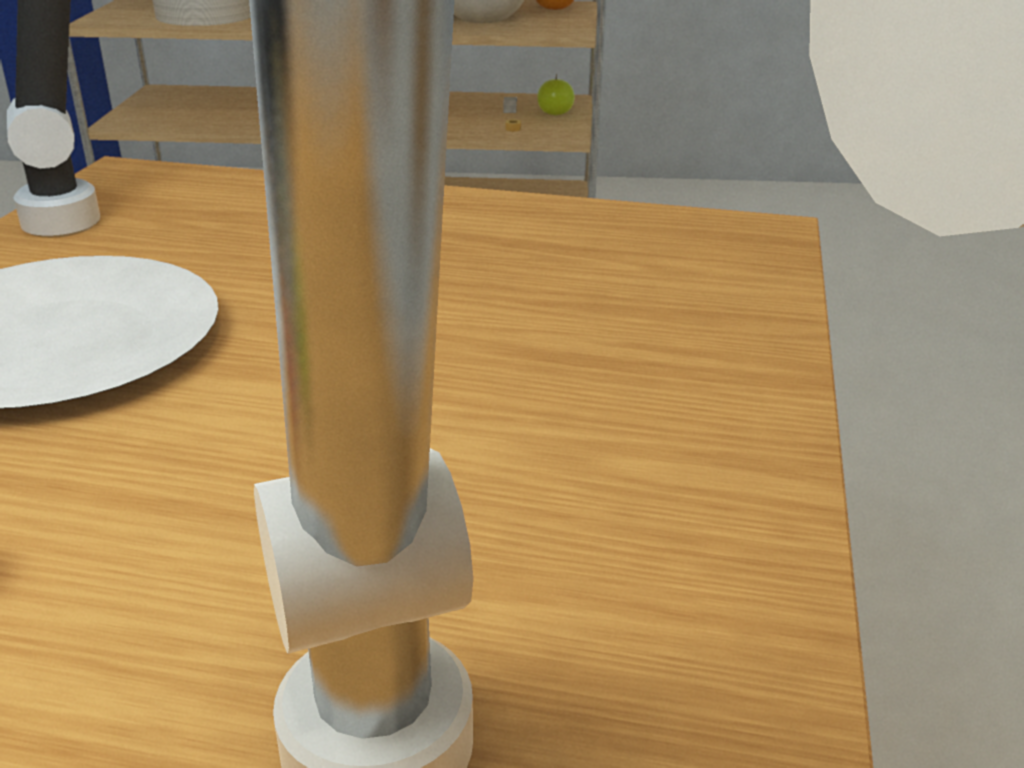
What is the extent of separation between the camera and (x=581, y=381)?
72.9 centimetres

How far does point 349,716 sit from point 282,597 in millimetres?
82

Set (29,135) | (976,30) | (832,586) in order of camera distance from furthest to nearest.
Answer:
(29,135), (832,586), (976,30)

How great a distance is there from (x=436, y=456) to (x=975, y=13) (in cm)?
28.8

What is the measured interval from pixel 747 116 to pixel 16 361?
8.703ft

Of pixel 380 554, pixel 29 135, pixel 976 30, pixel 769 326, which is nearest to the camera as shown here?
pixel 976 30

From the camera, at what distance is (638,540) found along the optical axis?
1.908 ft

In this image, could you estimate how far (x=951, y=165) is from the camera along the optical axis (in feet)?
0.47

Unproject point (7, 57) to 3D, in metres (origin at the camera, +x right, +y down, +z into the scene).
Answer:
(-1.000, -0.647, 2.058)

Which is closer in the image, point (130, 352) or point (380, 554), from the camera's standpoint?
point (380, 554)

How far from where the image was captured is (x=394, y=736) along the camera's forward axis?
16.54 inches

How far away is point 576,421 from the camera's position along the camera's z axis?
68.5cm

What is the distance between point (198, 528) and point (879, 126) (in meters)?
0.50

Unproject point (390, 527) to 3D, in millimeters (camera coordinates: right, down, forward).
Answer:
(-42, 49, 358)

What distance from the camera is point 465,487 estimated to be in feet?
2.04

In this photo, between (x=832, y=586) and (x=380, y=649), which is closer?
(x=380, y=649)

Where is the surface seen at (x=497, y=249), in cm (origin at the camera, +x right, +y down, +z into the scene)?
(-1.3, -12.0, 92.4)

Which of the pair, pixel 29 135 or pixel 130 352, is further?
pixel 29 135

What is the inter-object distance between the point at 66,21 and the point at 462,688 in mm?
707

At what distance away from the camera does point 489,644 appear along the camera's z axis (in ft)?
1.68

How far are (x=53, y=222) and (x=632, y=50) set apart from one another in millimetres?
2325

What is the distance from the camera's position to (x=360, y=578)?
0.37 meters

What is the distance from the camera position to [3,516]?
594 mm
